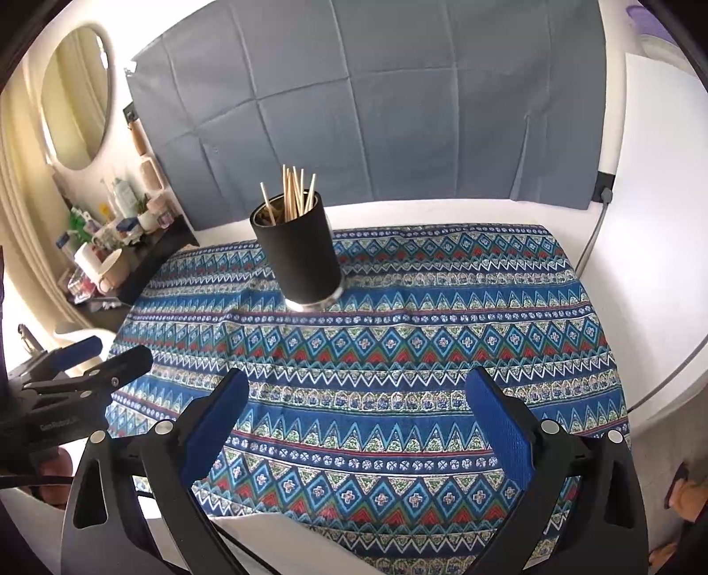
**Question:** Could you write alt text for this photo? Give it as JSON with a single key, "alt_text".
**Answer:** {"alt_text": "A robot gripper's view of a table covered with a blue patterned cloth, with a black container of wooden sticks on it and a grey sheet hung on the wall behind."}

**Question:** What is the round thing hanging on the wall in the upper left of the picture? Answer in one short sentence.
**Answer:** It is a mirror.

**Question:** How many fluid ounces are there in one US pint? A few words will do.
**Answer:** 16 US fluid ounces

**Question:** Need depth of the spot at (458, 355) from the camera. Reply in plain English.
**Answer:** From where the picture was taken, the spot at (458, 355) is about 344 mm away.

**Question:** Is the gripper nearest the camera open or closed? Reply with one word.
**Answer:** Open

